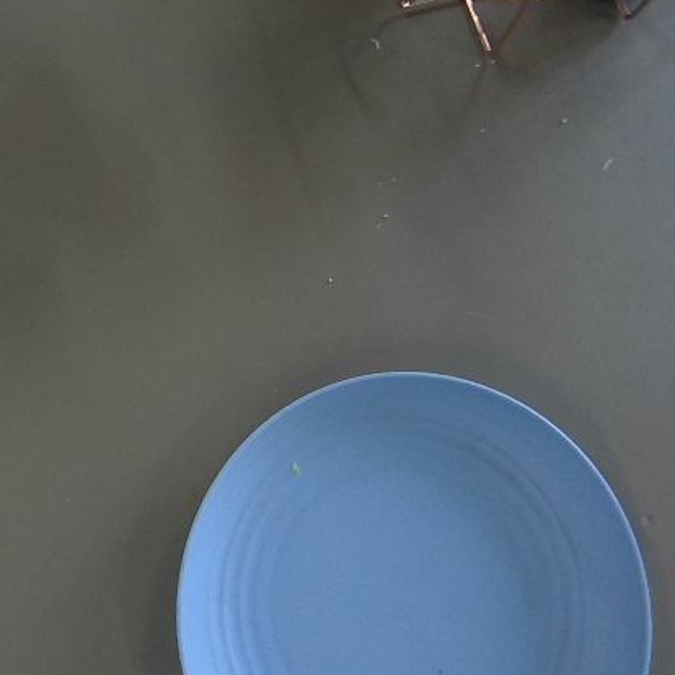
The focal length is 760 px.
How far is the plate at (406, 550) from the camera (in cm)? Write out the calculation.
Actual size: about 22.0 cm
Opposite edges: (186, 547), (636, 547)
Apparent size = 636 - 186 = 450 px
Depth = focal length * actual size / apparent size = 760 * 22.0 / 450 = 37.2 cm
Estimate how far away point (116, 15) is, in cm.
44.8
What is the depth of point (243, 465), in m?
0.38
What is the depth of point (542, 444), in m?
0.38
